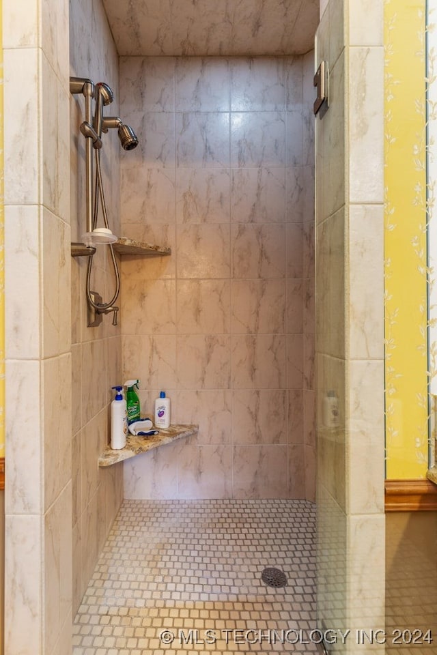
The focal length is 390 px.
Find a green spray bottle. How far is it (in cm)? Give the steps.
Pixel: (132, 401)
Edge pixels: (131, 380), (133, 421)
Size in pixels = sqrt((133 - 131)^2 + (421 - 380)^2) = 41 px
Actual size ≈ 18.9 cm
Distance from the camera = focal length * actual size / size in pixels = 390 * 18.9 / 41 = 179.8 cm
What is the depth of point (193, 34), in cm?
173.8
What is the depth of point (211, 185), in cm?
186.2
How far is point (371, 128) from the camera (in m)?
0.891
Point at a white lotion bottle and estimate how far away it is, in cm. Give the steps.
Pixel: (118, 420)
Edge pixels: (118, 449), (119, 387)
Size in pixels = sqrt((119 - 118)^2 + (449 - 387)^2) = 62 px
Actual size ≈ 25.2 cm
Distance from the camera = focal length * actual size / size in pixels = 390 * 25.2 / 62 = 158.5 cm
